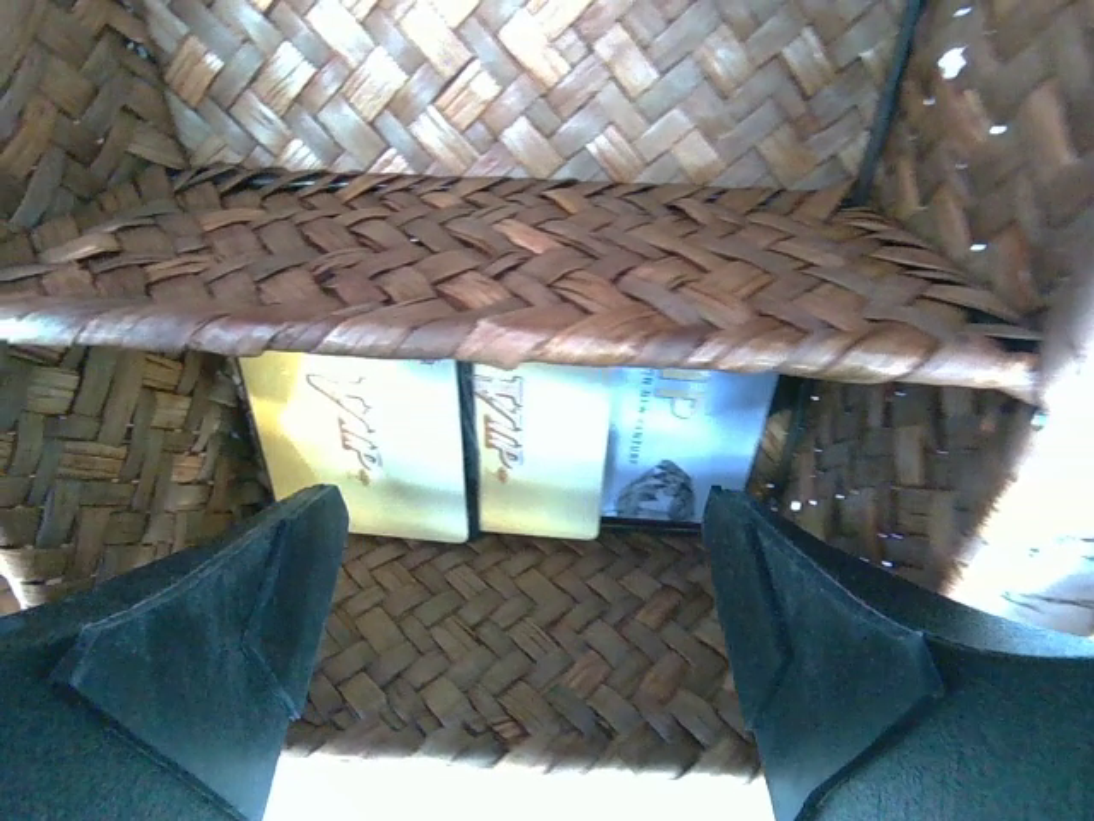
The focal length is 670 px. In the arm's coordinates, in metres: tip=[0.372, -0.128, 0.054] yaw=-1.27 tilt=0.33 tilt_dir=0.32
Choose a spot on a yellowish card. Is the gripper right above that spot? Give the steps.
Yellowish card: at (541, 414)
Going straight down, the gripper lands at: (528, 418)
Gap right in the image ≈ 0.003 m
Gap up in the image ≈ 0.001 m
Image right, in the arm's axes = (cos(yaw), sin(yaw)) = (cos(-1.27), sin(-1.27)) = (0.296, -0.955)
Image up, in the arm's axes = (-sin(yaw), cos(yaw)) = (0.955, 0.296)
Move = gap right · image right + gap up · image up = 0.003 · (0.296, -0.955) + 0.001 · (0.955, 0.296) = (0.002, -0.003) m
Goal = tip + move = (0.372, -0.128) + (0.002, -0.003) = (0.374, -0.131) m
Length of the move = √(0.002² + (-0.003)²) = 0.004 m
Lined up (within 0.02 m)? 0.004 < 0.02, so yes
